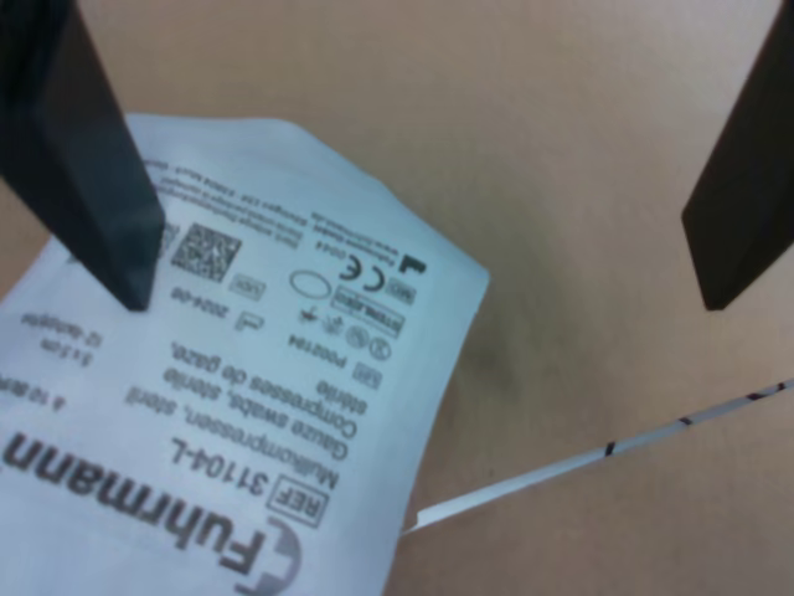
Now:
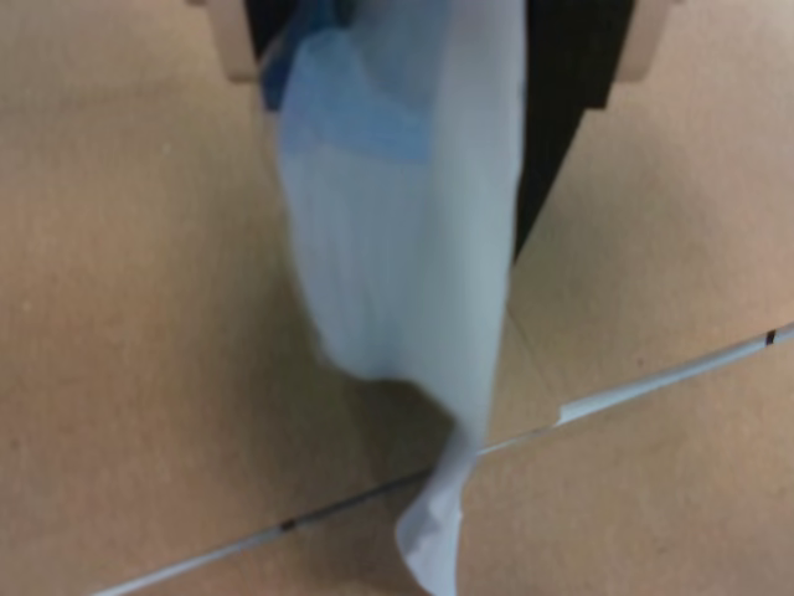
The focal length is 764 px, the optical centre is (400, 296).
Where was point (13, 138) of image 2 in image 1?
out of view
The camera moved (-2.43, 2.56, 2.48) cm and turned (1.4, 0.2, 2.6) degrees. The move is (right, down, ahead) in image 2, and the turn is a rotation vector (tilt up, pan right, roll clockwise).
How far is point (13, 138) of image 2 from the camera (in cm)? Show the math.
In image 1: out of view, so can't triangulate
Depth by eye ~ 11.6 cm
